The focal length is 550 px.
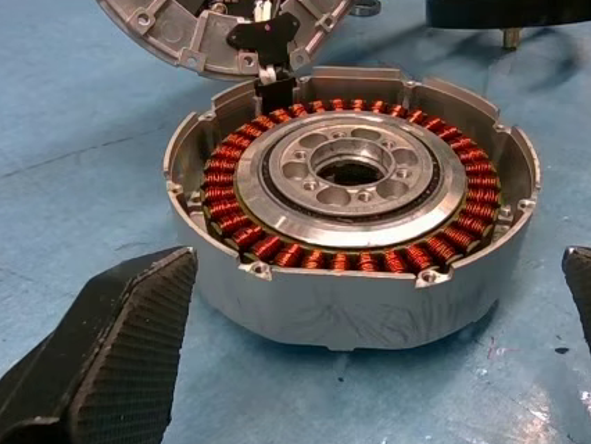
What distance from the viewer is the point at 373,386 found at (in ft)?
0.406

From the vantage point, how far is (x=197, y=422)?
0.389 feet

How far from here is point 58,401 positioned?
61 mm

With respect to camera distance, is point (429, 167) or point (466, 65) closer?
point (429, 167)

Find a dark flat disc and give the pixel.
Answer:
[516, 4]

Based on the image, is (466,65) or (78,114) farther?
(466,65)

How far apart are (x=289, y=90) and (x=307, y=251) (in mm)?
68

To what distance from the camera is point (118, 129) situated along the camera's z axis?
8.24 inches

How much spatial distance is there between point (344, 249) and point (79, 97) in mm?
157

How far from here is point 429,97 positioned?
6.61 inches

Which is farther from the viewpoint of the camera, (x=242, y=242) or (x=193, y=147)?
(x=193, y=147)

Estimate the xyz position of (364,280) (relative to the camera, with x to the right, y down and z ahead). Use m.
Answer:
(0.013, 0.011, 0.105)

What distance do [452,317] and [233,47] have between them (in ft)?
0.337

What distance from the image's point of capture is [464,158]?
0.479 ft

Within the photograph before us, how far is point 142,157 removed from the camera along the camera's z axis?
0.639 feet

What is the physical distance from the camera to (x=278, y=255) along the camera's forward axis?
4.74 inches

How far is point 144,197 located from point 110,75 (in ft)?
0.301

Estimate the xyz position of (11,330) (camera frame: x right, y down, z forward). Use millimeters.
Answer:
(-70, 27, 139)
